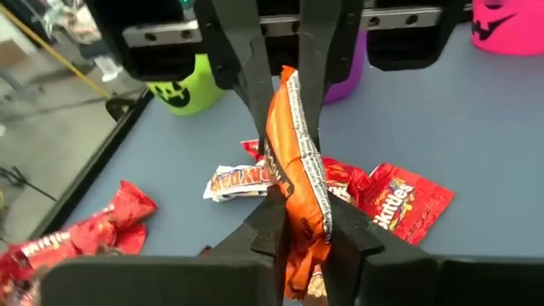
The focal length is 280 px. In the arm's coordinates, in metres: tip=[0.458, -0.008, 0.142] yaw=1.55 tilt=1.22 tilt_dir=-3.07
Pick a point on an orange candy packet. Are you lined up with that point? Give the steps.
Orange candy packet: at (297, 161)
Where the gripper would land if lowered straight down: (299, 203)
Gap right in the image ≈ 0.004 m
Gap up in the image ≈ -0.002 m
Image right, in the arm's axes = (cos(yaw), sin(yaw)) = (cos(1.55), sin(1.55)) = (0.021, 1.000)
Image up, in the arm's axes = (-sin(yaw), cos(yaw)) = (-1.000, 0.021)
Move = gap right × image right + gap up × image up = 0.004 × (0.021, 1.000) + (-0.002) × (-1.000, 0.021) = (0.002, 0.004) m
Target = tip + move = (0.458, -0.008) + (0.002, 0.004) = (0.460, -0.004) m
Length of the move = √(0.002² + 0.004²) = 0.004 m
Lined up (within 0.02 m)? 0.004 < 0.02, so yes
